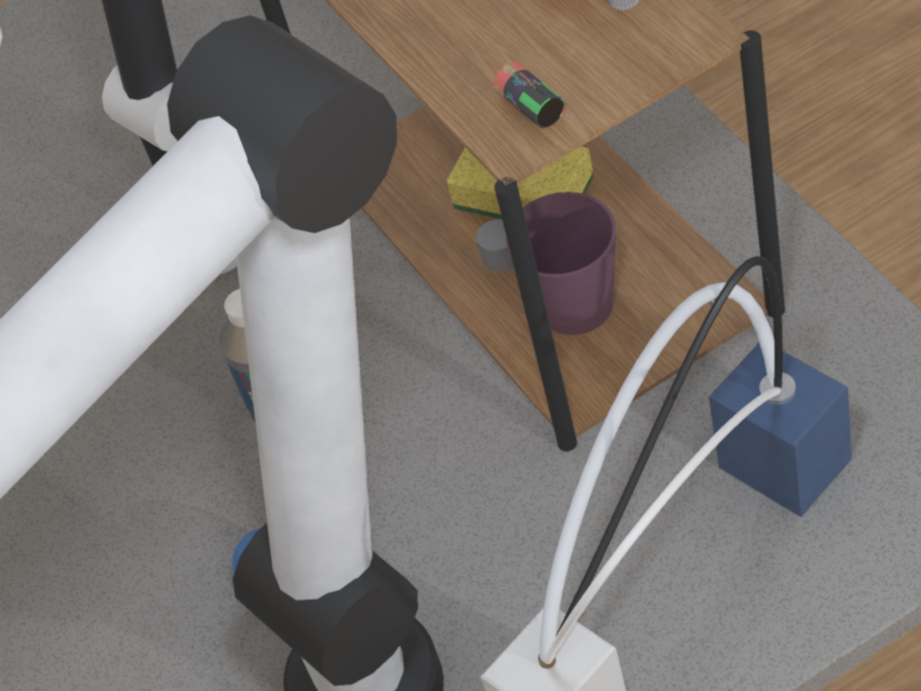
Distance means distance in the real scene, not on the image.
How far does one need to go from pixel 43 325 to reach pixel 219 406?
67.2cm

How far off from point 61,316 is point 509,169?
0.435m

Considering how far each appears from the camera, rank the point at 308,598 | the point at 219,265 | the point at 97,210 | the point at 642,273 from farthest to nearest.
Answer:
the point at 97,210
the point at 642,273
the point at 308,598
the point at 219,265

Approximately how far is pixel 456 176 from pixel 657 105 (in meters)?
0.209

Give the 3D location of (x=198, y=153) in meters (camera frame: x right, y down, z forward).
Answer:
(-0.145, -0.106, 1.152)

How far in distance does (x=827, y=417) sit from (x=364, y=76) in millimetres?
655

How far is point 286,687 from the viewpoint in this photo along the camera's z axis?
1568mm

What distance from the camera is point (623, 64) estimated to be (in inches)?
59.23

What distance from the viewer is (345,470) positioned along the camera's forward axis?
135.4 centimetres

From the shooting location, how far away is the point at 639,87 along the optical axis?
1.487 metres

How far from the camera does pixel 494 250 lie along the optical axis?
1794 millimetres

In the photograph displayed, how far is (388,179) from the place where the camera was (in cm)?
190.7

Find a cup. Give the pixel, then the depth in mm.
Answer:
(569, 247), 1771 mm

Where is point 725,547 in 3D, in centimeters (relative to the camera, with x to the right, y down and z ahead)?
(20.6, 15.7, 161.4)

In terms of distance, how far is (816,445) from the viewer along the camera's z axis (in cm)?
157.1

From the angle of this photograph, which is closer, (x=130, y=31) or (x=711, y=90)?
(x=130, y=31)

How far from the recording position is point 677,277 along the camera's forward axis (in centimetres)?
177.7

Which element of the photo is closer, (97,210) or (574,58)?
(574,58)
